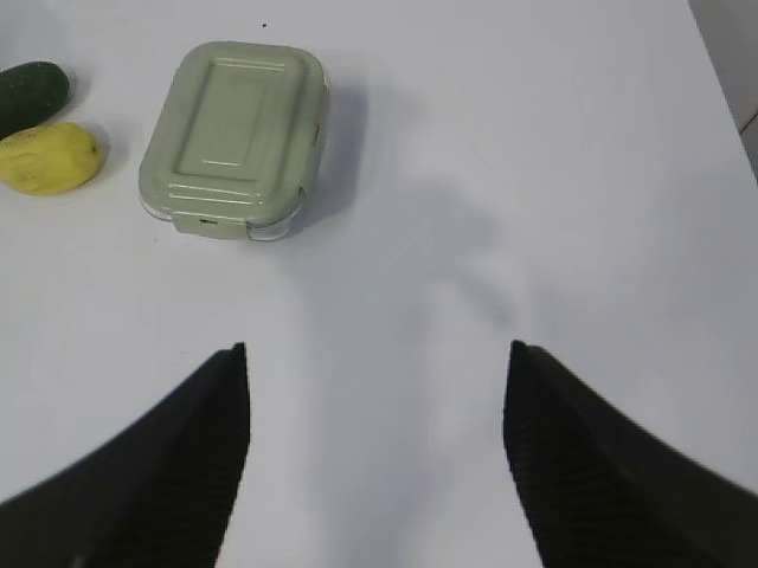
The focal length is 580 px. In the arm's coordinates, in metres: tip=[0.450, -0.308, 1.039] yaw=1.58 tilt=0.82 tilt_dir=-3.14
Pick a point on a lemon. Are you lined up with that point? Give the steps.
Lemon: pixel (45, 160)
Where the gripper would land if it went straight down: (367, 461)
Error right in the image ≈ -0.212 m
Error up in the image ≈ 0.192 m
Image right, in the arm's axes = (cos(yaw), sin(yaw)) = (cos(1.58), sin(1.58)) = (-0.009, 1.000)
Image up, in the arm's axes = (-sin(yaw), cos(yaw)) = (-1.000, -0.009)
Move = error right × image right + error up × image up = -0.212 × (-0.009, 1.000) + 0.192 × (-1.000, -0.009) = (-0.190, -0.214) m
Target = tip + move = (0.450, -0.308) + (-0.190, -0.214) = (0.260, -0.522) m
Length of the move = √((-0.190)² + (-0.214)²) = 0.286 m
Lined up (within 0.02 m)? 0.286 ≥ 0.02, so no
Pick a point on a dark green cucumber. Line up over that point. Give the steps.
Dark green cucumber: pixel (32, 88)
Where the gripper would land if it went straight down: (367, 461)
Error right in the image ≈ -0.243 m
Error up in the image ≈ 0.261 m
Image right, in the arm's axes = (cos(yaw), sin(yaw)) = (cos(1.58), sin(1.58)) = (-0.009, 1.000)
Image up, in the arm's axes = (-sin(yaw), cos(yaw)) = (-1.000, -0.009)
Move = error right × image right + error up × image up = -0.243 × (-0.009, 1.000) + 0.261 × (-1.000, -0.009) = (-0.259, -0.245) m
Target = tip + move = (0.450, -0.308) + (-0.259, -0.245) = (0.191, -0.553) m
Length of the move = √((-0.259)² + (-0.245)²) = 0.357 m
Lined up already (within 0.02 m)? 0.357 ≥ 0.02, so no
